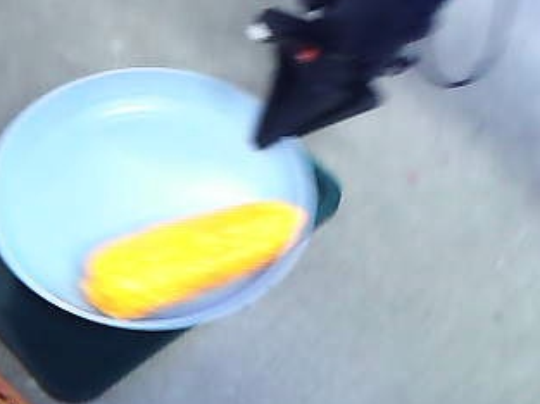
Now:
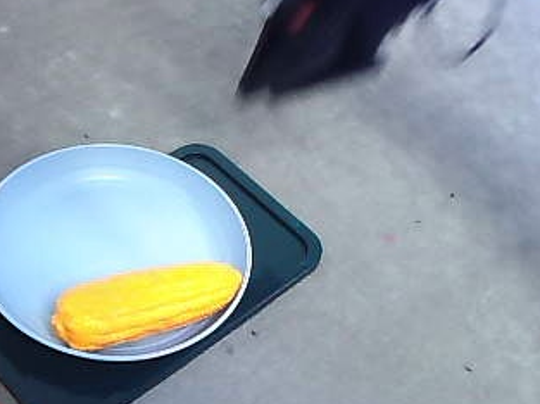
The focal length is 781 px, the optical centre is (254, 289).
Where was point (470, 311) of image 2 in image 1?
[499, 256]
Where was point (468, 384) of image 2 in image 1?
[498, 334]
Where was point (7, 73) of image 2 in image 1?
[0, 6]
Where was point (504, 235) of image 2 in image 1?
[537, 172]
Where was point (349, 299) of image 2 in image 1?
[370, 246]
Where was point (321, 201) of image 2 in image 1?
[340, 139]
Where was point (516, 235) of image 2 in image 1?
out of view
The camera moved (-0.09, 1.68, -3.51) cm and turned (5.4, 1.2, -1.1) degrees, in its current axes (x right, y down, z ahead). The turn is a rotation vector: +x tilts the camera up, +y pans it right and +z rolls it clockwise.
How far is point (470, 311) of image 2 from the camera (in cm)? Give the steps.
Match in image 1: (499, 256)
Lens distortion: small
Corrected for the turn = (499, 256) rotated by (-5.4, -1.2, 1.1) degrees = (481, 334)
Shift in y = 334 − 311 = 23 px
Pixels from centre = 334 − 289 = 45 px
Depth = (focal length × move down − pixels from centre × move ahead) / shift = (781 × 1.68 − 45 × (-3.51)) / 23 = (1312.08 − (-157.95)) / 23 = 1470.03 / 23 = 63.9 cm
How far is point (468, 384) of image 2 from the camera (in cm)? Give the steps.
Match in image 1: (498, 334)
Lens distortion: small
Corrected for the turn = (498, 334) rotated by (-5.4, -1.2, 1.1) degrees = (481, 413)
Shift in y = 413 − 384 = 29 px
Pixels from centre = 413 − 289 = 124 px
Depth = (focal length × move down − pixels from centre × move ahead) / shift = (781 × 1.68 − 124 × (-3.51)) / 29 = (1312.08 − (-435.24)) / 29 = 1747.32 / 29 = 60.3 cm
